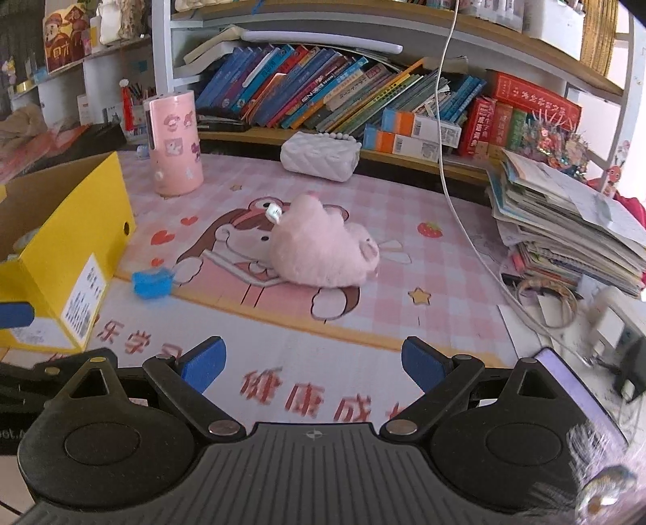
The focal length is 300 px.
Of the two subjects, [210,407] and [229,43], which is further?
[229,43]

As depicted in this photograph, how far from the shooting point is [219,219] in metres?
0.393

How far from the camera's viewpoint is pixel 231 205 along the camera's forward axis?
16.68 inches

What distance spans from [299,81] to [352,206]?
1.036ft

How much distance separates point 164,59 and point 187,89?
0.109 m

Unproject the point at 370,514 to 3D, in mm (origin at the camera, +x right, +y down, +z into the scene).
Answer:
(9, 38, 34)

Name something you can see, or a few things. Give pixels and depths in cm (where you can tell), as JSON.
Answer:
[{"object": "pink plush toy", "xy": [323, 253], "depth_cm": 26.6}, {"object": "phone", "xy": [573, 388]}, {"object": "white cable", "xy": [441, 161]}]

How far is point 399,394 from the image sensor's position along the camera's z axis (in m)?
0.218

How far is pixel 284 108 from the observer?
0.574m

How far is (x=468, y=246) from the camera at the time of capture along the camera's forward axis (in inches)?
14.80

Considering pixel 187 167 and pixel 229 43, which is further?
pixel 229 43

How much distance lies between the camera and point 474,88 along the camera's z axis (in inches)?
17.06

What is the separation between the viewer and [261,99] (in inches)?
22.24

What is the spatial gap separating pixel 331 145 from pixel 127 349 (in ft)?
1.379

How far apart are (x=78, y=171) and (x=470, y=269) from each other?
1.713ft

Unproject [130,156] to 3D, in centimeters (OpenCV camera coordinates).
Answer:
(-44.7, -27.7, 60.6)

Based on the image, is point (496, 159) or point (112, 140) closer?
point (496, 159)

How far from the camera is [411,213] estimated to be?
0.433 m
